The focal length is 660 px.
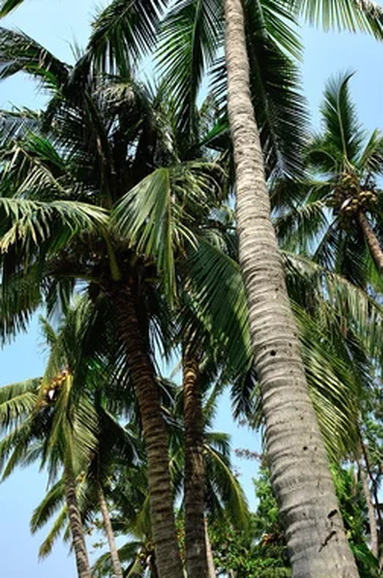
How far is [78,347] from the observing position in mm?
10335

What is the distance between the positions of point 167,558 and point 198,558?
2124 mm

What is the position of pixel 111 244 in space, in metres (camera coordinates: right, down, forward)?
(-1.02, -0.58, 8.41)

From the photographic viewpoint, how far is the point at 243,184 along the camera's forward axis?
5.47 metres

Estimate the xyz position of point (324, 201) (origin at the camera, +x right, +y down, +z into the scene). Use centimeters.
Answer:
(292, -193, 1437)

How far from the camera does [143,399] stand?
8413 mm

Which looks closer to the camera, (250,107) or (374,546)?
(250,107)

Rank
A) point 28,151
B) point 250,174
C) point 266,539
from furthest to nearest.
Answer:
point 266,539, point 28,151, point 250,174

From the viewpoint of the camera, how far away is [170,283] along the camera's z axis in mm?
5689

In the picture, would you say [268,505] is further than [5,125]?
Yes

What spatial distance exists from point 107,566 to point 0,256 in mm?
28013

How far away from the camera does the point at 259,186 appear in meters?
5.47

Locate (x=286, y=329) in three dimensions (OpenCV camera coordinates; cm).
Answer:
(66, 27, 460)

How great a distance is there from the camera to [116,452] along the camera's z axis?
18.5 metres

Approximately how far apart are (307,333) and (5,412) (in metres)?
12.5

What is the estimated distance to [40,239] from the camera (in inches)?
277

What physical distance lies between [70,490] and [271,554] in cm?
879

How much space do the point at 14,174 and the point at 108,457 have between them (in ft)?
36.2

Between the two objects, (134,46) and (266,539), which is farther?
(266,539)

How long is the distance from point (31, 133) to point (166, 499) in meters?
4.88

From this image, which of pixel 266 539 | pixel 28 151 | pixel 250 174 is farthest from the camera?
pixel 266 539

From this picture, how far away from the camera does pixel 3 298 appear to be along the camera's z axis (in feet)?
24.0

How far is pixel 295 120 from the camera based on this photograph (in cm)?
908
